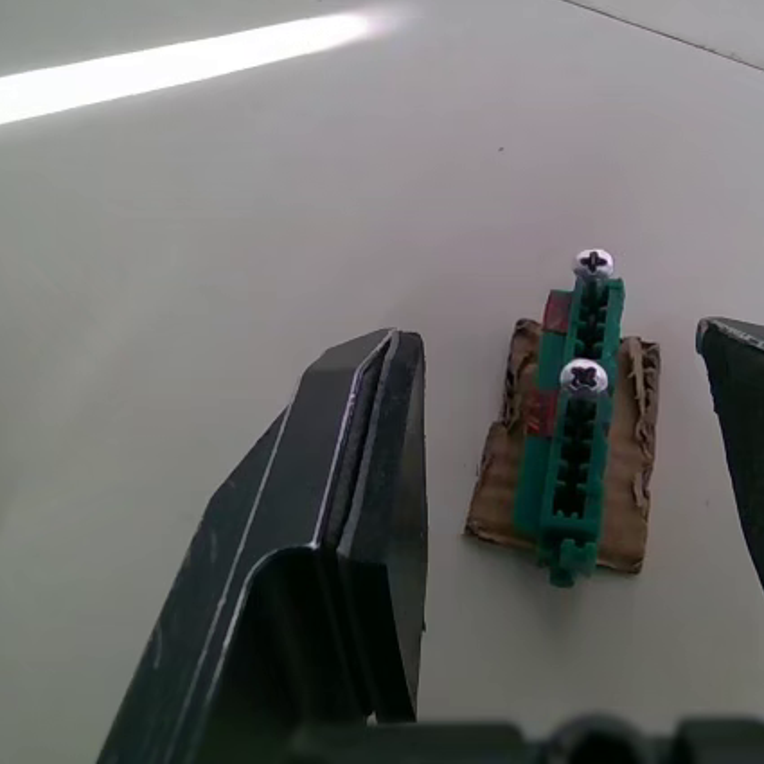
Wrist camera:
**Estimate the physical length of the small green terminal block at (559, 502) from the picture. (in cm)**
5.3

**Find the distance between the small green terminal block at (559, 502) and the camera. (in cm)**
10.3

